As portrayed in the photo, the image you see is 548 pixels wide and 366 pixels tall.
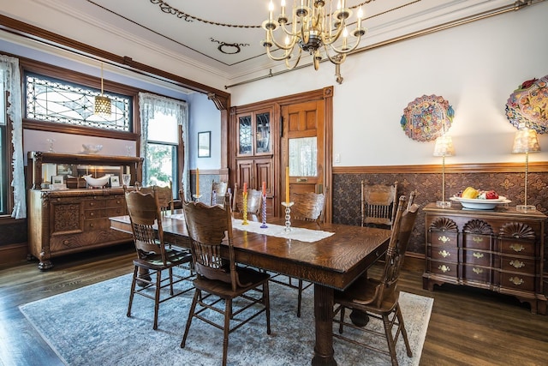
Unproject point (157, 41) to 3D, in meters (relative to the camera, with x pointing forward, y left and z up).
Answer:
(3.77, 1.57, 1.92)

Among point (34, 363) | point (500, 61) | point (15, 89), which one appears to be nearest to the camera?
point (34, 363)

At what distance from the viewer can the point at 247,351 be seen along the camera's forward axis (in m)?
1.83

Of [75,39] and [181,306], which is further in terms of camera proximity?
[75,39]

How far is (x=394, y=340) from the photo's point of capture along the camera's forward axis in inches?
62.8

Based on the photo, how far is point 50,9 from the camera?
285 centimetres

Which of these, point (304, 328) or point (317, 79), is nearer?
point (304, 328)

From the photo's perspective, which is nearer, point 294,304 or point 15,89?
point 294,304

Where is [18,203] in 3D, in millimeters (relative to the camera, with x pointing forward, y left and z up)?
(3646, 3356, -270)

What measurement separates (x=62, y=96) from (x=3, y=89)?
0.65 metres

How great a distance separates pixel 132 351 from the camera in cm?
184

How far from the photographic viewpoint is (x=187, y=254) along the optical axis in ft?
8.22

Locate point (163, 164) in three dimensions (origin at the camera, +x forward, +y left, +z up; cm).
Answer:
(547, 217, 37)

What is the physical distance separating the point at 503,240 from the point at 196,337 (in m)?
2.65

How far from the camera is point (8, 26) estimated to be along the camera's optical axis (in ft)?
8.66

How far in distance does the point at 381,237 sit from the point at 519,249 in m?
1.40

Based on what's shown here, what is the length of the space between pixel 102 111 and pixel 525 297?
17.4ft

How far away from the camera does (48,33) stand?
2.87 meters

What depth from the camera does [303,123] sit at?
4.22 meters

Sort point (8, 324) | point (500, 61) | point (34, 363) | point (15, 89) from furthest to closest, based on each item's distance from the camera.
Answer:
point (15, 89), point (500, 61), point (8, 324), point (34, 363)

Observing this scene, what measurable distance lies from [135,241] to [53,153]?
8.01ft

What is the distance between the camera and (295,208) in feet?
9.24

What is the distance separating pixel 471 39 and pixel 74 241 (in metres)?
5.26
